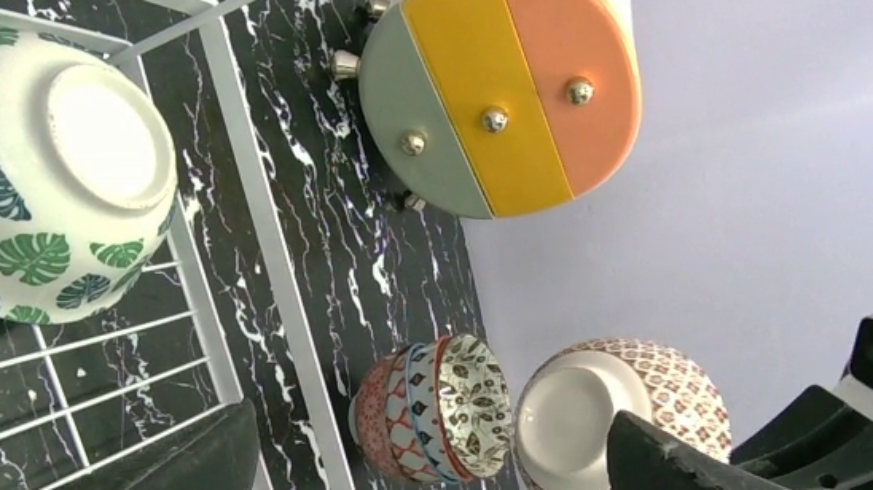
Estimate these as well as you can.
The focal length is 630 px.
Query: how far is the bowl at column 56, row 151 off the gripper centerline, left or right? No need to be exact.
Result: Left 13 cm.
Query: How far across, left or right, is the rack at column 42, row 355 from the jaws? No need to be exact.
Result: Left 18 cm.
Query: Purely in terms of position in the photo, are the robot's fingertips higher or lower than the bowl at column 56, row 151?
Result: Lower.
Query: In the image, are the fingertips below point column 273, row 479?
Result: No.
